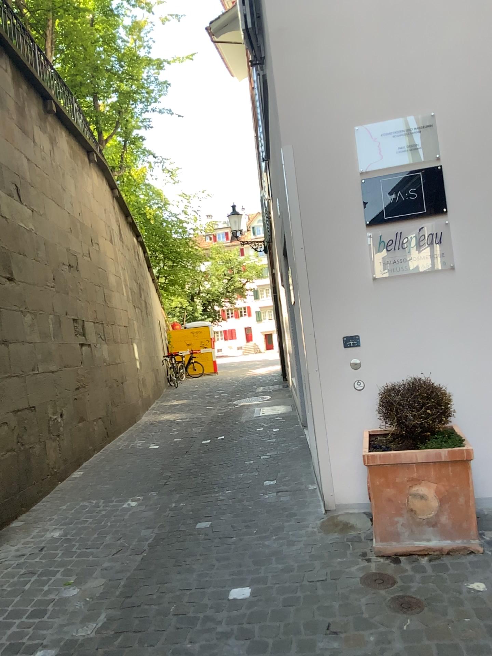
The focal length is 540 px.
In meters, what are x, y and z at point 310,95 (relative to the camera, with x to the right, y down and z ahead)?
(0.43, -1.56, 3.66)

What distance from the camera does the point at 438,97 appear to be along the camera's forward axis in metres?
3.47

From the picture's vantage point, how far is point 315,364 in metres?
3.68

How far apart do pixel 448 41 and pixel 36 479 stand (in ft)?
15.3

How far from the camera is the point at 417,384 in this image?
120 inches

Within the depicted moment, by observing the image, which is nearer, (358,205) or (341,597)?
(341,597)

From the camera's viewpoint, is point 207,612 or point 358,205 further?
point 358,205

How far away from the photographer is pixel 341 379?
360 centimetres

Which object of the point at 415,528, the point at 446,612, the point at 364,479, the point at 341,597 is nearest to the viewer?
the point at 446,612

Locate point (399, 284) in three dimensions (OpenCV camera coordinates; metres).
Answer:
(0.99, -0.27, 3.52)

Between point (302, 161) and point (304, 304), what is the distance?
3.18 ft

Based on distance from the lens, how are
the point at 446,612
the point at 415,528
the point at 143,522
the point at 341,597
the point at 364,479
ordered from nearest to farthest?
the point at 446,612 → the point at 341,597 → the point at 415,528 → the point at 364,479 → the point at 143,522

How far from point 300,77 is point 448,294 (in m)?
1.77

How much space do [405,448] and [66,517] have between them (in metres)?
2.72

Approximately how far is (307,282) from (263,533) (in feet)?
5.39

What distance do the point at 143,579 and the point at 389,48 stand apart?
11.8 ft

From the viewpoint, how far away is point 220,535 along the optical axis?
3465mm

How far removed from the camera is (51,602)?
2.89m

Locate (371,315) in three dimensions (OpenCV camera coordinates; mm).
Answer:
(819, -72, 3566)

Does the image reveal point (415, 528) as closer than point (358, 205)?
Yes

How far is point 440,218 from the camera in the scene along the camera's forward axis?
3.45m

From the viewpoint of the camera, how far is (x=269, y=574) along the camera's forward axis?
2855mm

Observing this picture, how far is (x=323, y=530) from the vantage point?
3.32 metres
